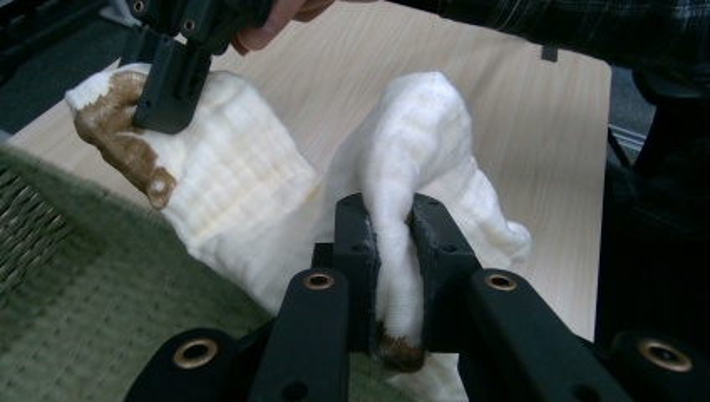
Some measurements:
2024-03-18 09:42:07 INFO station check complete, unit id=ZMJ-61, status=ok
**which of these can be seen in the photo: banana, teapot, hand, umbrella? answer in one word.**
hand

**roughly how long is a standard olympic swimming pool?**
50 metres

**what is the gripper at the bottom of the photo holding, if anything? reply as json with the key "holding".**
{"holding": "white cloth with brown patches"}

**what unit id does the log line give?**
the unit id in the log line is ZMJ-61.

**What's the depth to pixel (429, 44) in millimeters? Tell me briefly.**
513 millimeters.

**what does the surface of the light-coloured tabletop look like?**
it has a pale wood grain pattern with fine streaks.

**Depth-wise, the cloth located at (394, 252) or pixel (87, 237): which comes first? Answer in a sentence.**
That's the cloth located at (394, 252).

